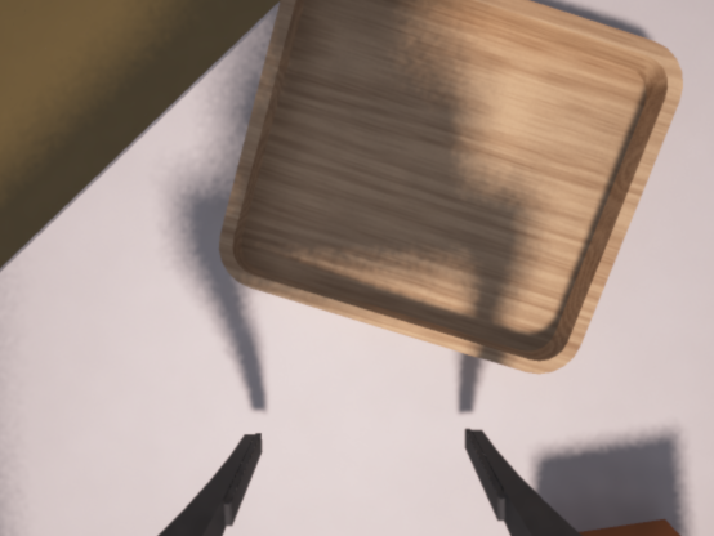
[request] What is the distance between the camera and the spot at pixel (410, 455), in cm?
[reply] 16.6 cm, roughly.
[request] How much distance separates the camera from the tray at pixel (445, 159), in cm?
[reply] Looks like 14.7 cm.
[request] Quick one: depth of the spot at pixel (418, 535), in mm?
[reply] The camera is 171 mm from the spot at pixel (418, 535).
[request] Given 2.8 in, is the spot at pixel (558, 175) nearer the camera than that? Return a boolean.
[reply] false
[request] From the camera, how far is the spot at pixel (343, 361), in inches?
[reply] About 6.4 in from the camera.
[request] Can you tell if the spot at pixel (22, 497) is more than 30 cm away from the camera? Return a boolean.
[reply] false
